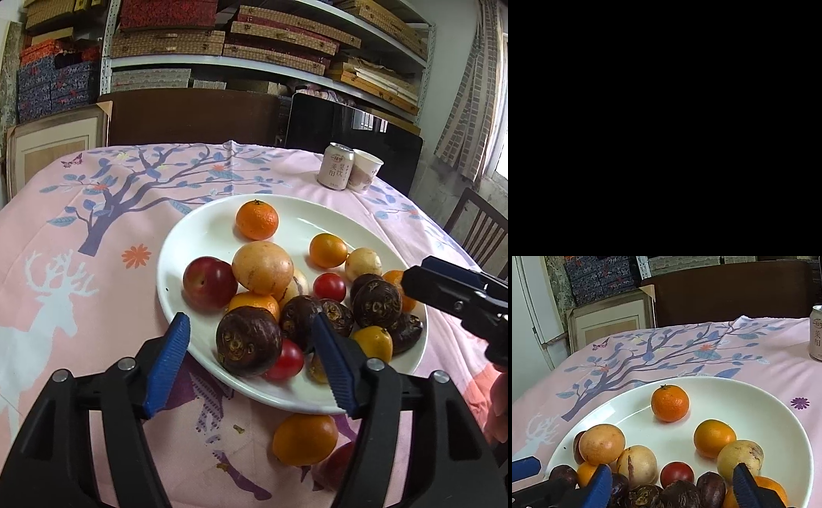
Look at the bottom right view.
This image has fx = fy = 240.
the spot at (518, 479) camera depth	6.7 inches.
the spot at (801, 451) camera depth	6.6 inches.
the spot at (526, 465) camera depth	7.1 inches.
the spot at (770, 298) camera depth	39.6 inches.
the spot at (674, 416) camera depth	10.5 inches.
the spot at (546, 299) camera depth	53.5 inches.
